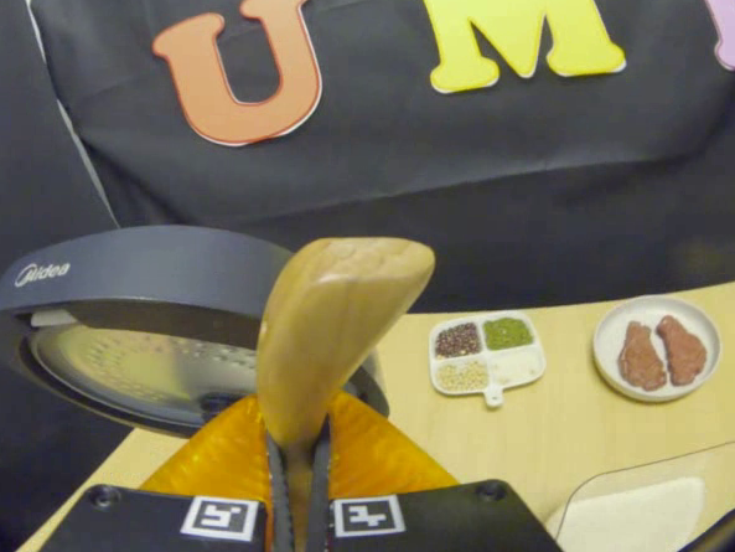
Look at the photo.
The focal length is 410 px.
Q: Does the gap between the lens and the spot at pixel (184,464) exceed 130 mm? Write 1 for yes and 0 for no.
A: 0
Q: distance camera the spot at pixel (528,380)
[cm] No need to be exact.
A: Approximately 51 cm.
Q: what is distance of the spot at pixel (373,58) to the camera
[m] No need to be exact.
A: I'd estimate 0.56 m.
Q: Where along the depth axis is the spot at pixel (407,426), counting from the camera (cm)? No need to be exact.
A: That's 50 cm.
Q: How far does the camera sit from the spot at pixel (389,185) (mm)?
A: It's 679 mm away.
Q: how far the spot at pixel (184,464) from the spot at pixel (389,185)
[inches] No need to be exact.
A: Estimated: 25 in.
